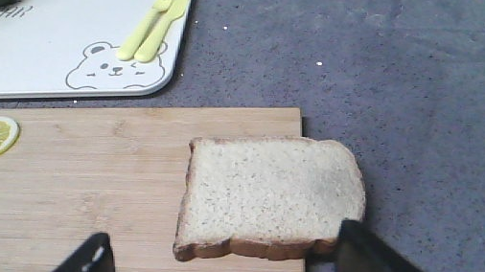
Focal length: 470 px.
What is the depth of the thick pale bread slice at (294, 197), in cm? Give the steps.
True span ≈ 13.7 cm
Edges: (182, 199), (364, 197)
Span in pixels = √((364 − 182)² + (199 − 197)²) = 182 px
Distance = focal length × true span / span in pixels = 470 × 13.7 / 182 = 35.4 cm
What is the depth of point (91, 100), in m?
0.513
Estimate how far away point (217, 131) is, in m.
0.437
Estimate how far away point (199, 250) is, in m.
0.339
